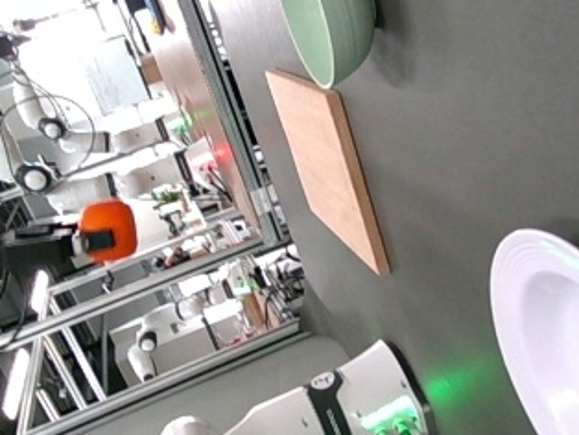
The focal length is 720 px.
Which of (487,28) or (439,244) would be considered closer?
(487,28)

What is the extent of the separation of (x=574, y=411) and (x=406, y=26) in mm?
319

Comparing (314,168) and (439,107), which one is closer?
(439,107)

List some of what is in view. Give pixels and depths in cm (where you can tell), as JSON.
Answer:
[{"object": "green bowl", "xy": [325, 6], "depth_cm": 57.1}, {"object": "orange", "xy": [106, 223]}]

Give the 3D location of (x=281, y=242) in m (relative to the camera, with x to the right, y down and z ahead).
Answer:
(-0.023, 0.082, 2.322)

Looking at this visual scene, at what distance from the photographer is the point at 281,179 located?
146.0cm

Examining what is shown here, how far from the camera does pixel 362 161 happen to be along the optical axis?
2.728 ft

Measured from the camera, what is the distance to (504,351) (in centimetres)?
51.1

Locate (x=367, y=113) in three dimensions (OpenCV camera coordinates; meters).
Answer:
(0.082, -0.107, 0.746)

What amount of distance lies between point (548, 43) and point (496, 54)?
0.063 m

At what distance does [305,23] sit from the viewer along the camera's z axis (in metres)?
0.675

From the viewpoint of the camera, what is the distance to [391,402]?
3.285 ft

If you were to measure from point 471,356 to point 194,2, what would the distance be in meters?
1.677

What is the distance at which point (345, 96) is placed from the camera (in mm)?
802

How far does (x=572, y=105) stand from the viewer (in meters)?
0.383

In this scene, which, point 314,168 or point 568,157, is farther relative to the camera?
point 314,168

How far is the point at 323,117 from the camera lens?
0.875 m

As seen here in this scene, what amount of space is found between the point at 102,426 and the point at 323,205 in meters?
0.897
